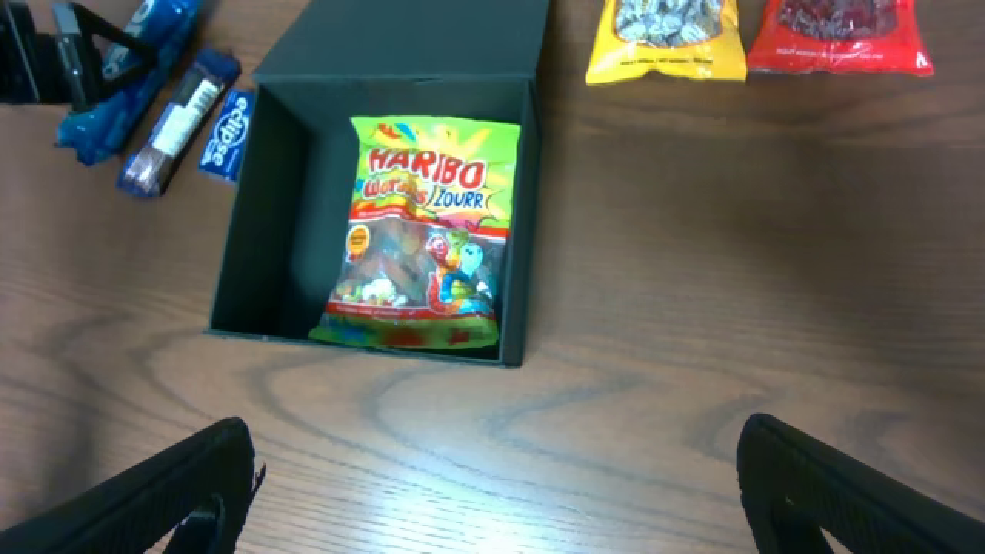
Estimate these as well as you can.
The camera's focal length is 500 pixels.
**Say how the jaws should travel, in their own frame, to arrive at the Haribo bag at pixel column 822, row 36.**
Right: 226 millimeters / up: 79 millimeters / forward: 304 millimeters.

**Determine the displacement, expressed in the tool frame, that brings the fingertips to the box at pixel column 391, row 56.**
Left: 68 millimeters / up: 65 millimeters / forward: 301 millimeters.

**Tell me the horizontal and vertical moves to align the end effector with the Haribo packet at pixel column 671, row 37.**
Right: 130 millimeters / up: 78 millimeters.

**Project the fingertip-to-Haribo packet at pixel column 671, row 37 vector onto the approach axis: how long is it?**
About 324 millimeters.

